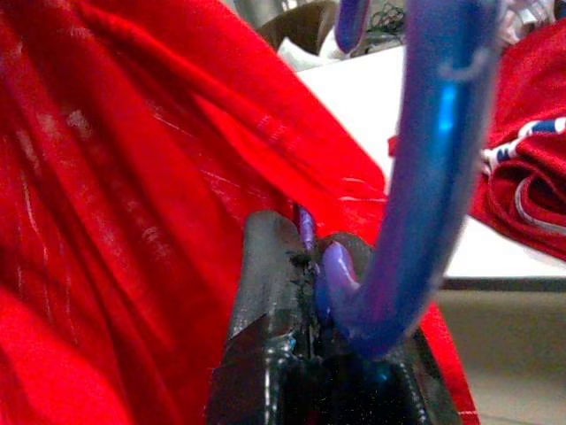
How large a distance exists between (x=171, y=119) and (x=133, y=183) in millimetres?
29

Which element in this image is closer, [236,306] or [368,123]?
[236,306]

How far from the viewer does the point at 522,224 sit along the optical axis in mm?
248

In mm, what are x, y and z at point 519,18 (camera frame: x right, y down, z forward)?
(247, -200, 369)

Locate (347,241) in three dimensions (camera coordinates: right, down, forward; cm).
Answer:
(1.4, 0.7, 8.0)

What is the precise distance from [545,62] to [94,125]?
37.3cm

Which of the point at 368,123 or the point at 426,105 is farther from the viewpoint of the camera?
the point at 368,123

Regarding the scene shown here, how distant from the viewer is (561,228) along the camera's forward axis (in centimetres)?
23.2

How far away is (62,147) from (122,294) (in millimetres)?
60

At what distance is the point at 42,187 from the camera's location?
0.132 meters

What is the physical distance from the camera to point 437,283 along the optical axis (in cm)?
5.7

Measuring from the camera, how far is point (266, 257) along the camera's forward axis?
7.2 cm

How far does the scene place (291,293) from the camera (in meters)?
0.064

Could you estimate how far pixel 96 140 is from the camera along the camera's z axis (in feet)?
0.430

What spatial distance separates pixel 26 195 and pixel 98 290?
4.5 cm

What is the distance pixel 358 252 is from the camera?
0.075 m

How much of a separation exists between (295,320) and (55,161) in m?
0.117

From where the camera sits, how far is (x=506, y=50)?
381 mm

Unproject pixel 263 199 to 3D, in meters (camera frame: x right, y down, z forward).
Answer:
(-0.007, -0.003, 0.126)

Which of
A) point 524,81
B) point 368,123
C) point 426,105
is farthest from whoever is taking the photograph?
point 368,123

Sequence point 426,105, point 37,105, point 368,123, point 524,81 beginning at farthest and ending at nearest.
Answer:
1. point 368,123
2. point 524,81
3. point 37,105
4. point 426,105
